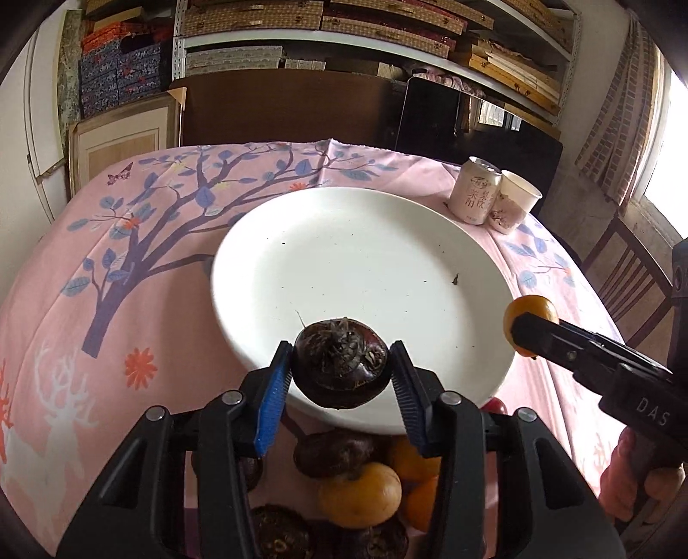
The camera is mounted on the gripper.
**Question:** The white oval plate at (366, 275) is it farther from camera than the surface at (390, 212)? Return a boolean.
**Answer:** false

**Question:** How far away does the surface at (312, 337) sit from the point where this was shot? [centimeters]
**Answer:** Looks like 10.7 centimeters.

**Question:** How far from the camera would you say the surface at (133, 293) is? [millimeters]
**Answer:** 183 millimeters.

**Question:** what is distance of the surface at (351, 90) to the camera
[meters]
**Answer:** I'd estimate 0.812 meters.

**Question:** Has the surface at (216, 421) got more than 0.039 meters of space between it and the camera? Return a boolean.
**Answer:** true

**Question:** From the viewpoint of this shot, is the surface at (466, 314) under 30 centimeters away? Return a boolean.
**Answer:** true

